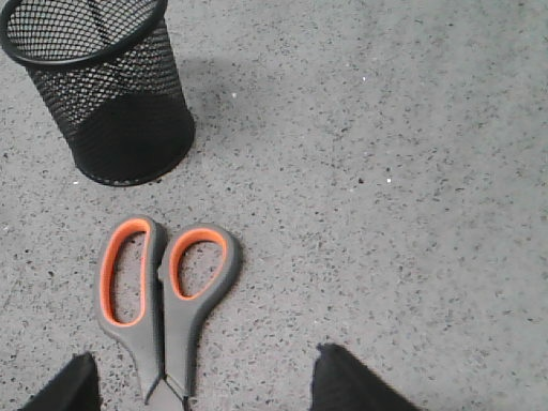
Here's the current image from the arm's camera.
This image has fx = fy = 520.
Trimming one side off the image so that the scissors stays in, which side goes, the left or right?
right
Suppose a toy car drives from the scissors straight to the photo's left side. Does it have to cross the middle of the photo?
no
